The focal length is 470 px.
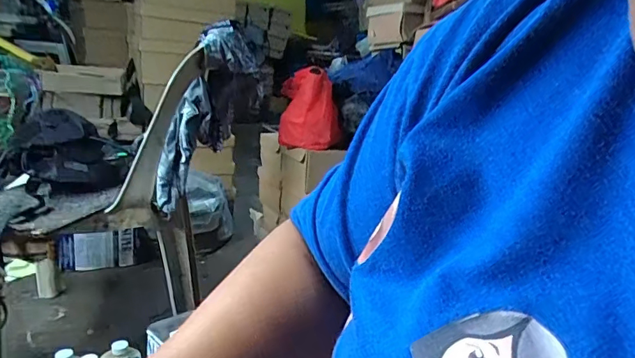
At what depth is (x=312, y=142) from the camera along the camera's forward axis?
3.683ft

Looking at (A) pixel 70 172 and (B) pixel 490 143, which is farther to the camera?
(A) pixel 70 172

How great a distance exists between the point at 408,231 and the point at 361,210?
0.08 metres

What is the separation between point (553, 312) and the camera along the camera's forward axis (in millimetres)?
147

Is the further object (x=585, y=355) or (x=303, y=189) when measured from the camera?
(x=303, y=189)

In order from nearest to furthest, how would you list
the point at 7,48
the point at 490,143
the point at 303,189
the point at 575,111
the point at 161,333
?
1. the point at 575,111
2. the point at 490,143
3. the point at 161,333
4. the point at 303,189
5. the point at 7,48

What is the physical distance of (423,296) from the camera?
172mm

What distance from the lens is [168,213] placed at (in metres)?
1.02

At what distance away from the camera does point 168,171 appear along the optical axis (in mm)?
1015

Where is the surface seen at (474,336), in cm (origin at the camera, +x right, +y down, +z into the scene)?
(5.0, 5.0, 15.1)

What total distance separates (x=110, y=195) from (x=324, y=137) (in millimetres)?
489

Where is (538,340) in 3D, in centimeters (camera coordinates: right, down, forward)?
(6.7, 4.9, 14.3)

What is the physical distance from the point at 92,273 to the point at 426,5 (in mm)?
1236

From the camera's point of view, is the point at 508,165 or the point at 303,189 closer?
the point at 508,165

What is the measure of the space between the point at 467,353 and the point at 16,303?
1384mm

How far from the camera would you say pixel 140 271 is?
1459 mm

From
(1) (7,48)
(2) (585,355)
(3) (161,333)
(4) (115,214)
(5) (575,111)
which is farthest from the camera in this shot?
(1) (7,48)

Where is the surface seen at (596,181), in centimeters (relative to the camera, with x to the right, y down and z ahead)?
(9.1, 0.1, 15.4)

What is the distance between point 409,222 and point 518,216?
40 mm

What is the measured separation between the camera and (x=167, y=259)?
1.06 m

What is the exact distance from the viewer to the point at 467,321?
15.5cm

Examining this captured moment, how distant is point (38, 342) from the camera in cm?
114.2

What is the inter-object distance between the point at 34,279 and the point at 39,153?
53.5cm
